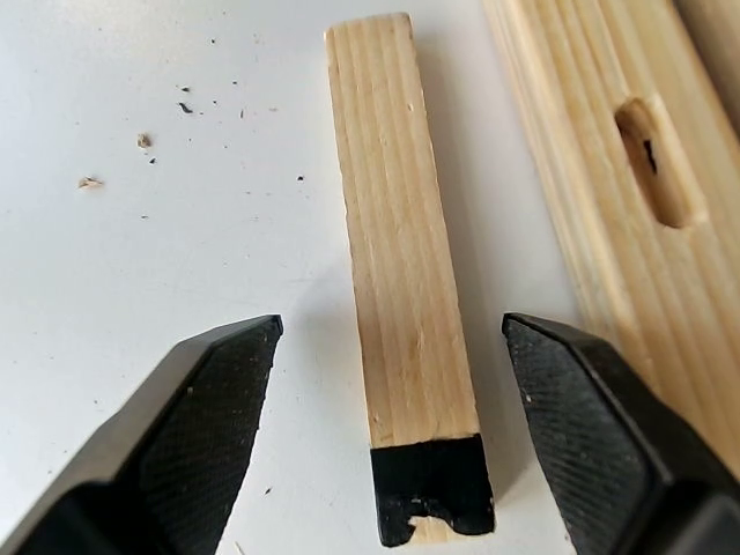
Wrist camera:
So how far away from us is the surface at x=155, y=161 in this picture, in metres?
~0.127 metres.
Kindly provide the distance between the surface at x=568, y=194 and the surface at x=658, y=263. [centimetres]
~2.8 centimetres.
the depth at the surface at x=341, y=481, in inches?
~4.0 inches.
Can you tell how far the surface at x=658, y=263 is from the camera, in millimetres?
~88 millimetres.
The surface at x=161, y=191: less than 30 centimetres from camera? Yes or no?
Yes.
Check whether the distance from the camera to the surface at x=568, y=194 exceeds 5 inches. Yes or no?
No.
